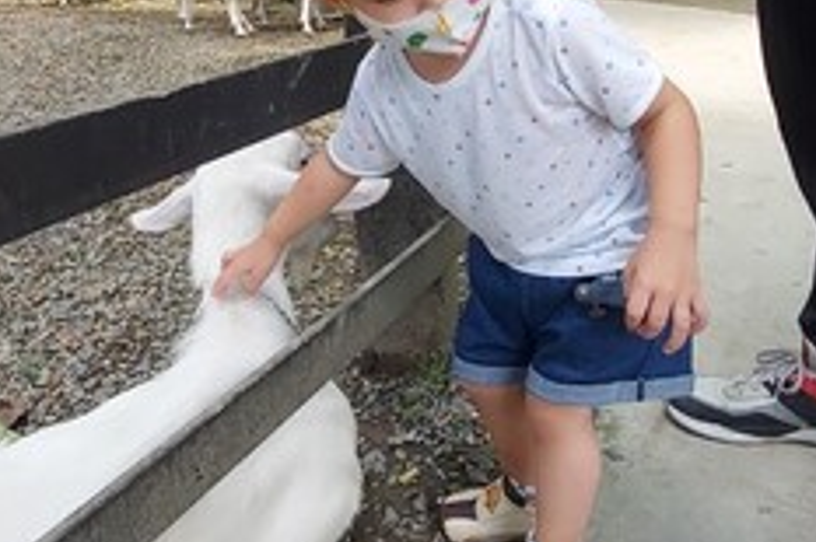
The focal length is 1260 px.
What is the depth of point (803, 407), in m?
1.378
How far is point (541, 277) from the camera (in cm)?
108.9
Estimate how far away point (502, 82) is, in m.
1.038
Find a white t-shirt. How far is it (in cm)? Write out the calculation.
Pixel: (520, 131)
Opposite edges: (351, 85), (642, 166)
Size in pixels = √((642 - 351)² + (166 - 85)²) = 302 px
Actual size ≈ 25.4 cm
Depth = focal length × actual size / size in pixels = 1260 × 25.4 / 302 = 106.0 cm
